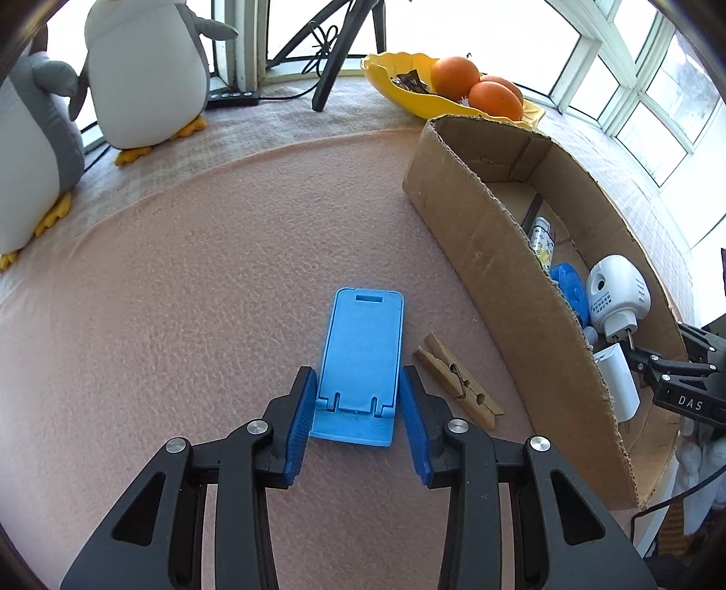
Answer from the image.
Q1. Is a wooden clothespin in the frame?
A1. yes

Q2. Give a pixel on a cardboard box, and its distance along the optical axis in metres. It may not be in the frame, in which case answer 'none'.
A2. 480,236, 0.128 m

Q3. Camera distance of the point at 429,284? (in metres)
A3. ~0.160 m

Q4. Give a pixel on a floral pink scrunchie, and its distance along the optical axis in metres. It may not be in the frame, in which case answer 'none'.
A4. none

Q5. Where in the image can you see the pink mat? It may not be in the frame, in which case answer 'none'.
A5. 182,295

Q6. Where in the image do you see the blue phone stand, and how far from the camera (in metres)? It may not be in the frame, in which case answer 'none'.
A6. 361,359, 0.121 m

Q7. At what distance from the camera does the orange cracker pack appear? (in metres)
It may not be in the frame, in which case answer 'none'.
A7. none

